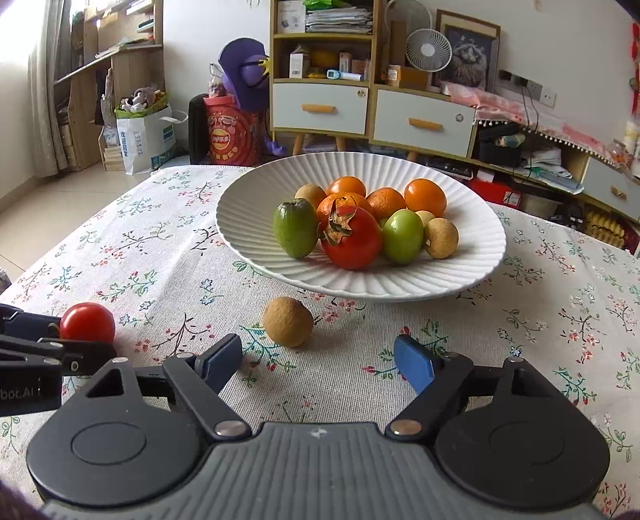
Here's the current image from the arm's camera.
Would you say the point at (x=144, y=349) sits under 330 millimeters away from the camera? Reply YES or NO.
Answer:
YES.
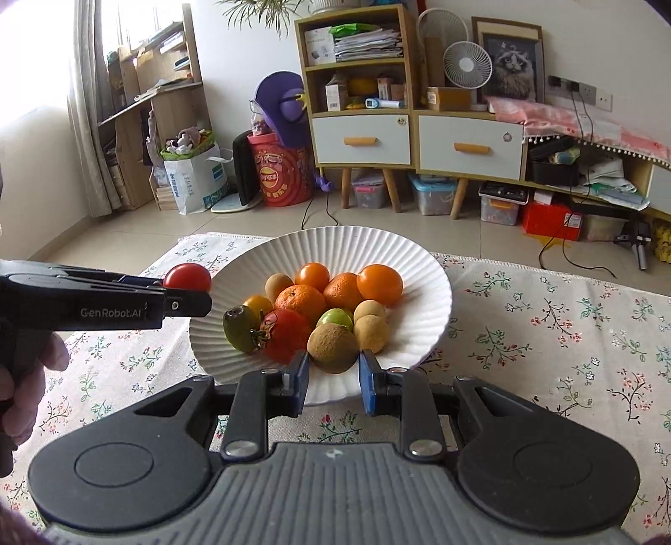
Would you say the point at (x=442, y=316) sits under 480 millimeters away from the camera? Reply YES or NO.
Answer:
YES.
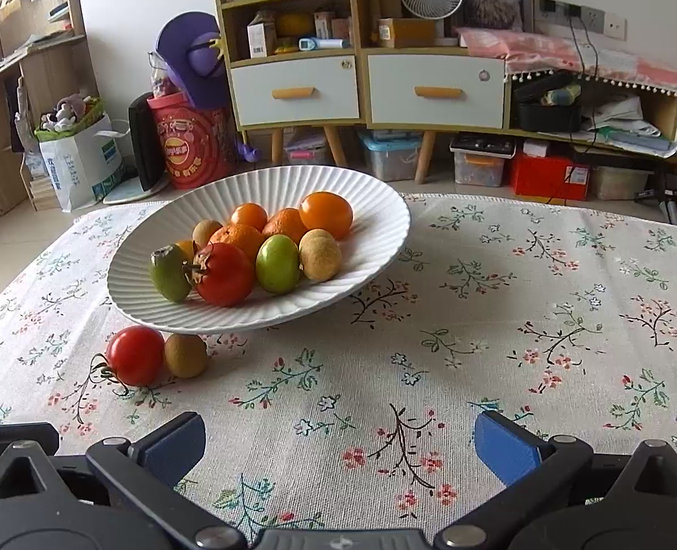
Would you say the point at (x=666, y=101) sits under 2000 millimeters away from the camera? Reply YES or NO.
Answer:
YES.
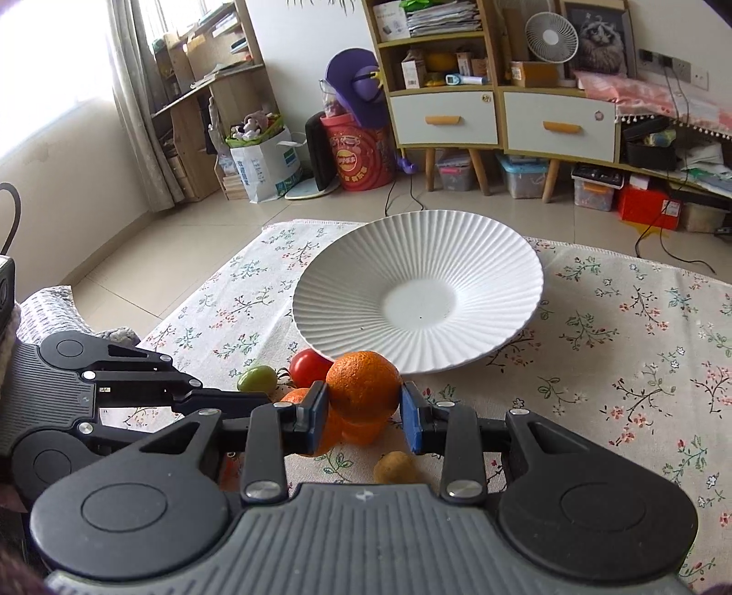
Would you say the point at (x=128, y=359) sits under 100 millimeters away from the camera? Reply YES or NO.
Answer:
NO.
